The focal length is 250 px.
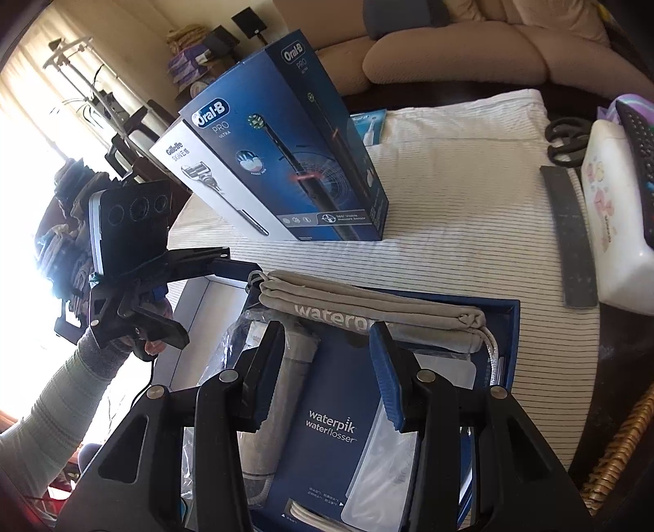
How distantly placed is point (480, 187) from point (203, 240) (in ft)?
1.39

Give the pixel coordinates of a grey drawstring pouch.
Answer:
[368, 307]

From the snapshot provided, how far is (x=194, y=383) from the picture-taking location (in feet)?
0.82

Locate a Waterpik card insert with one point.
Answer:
[331, 426]

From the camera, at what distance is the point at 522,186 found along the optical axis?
277mm

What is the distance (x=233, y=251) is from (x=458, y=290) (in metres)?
0.29

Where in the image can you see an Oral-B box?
[294, 164]

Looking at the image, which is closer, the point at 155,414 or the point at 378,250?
the point at 155,414

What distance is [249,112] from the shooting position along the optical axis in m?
0.15

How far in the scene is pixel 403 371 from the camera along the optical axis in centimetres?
8.5

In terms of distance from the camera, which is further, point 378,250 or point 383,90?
point 383,90

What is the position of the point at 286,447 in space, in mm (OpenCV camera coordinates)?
(-28, 133, 147)

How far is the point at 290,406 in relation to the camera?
0.16 meters

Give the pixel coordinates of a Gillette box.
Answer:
(204, 176)

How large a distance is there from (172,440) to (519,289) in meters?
0.32

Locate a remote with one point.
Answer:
(638, 135)

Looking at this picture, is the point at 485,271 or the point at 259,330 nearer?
the point at 259,330

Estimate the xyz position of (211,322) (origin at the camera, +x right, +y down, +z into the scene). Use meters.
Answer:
(-0.141, 0.073, 0.286)

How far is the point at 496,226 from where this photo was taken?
0.871ft

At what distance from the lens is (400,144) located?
36.6 centimetres

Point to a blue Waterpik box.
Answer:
(507,311)

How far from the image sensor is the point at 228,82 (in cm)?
12.6

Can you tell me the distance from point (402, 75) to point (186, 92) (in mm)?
1304
